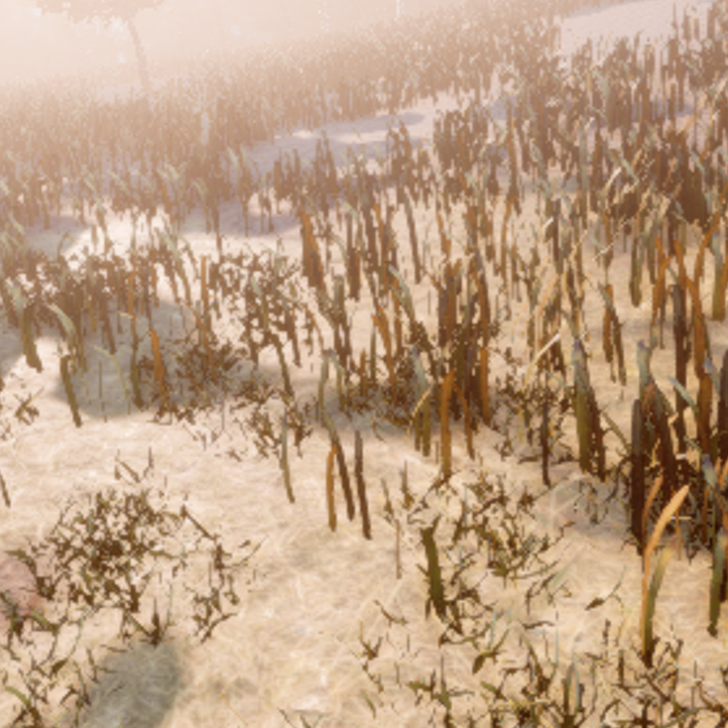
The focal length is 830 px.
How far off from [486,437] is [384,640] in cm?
260

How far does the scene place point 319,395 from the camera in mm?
8262

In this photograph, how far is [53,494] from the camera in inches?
302

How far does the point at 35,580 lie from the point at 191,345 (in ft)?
13.8

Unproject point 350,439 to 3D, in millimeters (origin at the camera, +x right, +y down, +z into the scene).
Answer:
(-191, 676, 8193)

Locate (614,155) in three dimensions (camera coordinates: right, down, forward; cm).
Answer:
(327, -289, 1179)

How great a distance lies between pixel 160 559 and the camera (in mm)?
6803

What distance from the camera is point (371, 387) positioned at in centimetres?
899

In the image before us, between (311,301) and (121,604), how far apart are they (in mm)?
5715

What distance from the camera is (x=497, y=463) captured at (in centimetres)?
769

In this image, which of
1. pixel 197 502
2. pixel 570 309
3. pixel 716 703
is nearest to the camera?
pixel 716 703

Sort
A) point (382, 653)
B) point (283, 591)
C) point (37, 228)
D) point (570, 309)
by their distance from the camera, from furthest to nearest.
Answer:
point (37, 228) → point (570, 309) → point (283, 591) → point (382, 653)

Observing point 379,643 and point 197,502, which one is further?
point 197,502

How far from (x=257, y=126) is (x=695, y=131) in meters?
10.6

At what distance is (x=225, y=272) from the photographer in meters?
12.2

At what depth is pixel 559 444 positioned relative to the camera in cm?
763

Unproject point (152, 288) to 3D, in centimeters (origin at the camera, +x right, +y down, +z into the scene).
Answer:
(-297, -106, 1122)

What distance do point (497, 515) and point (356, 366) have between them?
272cm

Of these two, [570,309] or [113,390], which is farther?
[570,309]

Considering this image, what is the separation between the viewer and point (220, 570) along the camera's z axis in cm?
620

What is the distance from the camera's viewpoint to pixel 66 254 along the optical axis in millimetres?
13592

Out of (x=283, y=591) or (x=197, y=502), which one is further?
(x=197, y=502)

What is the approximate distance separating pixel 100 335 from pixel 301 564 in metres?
5.39
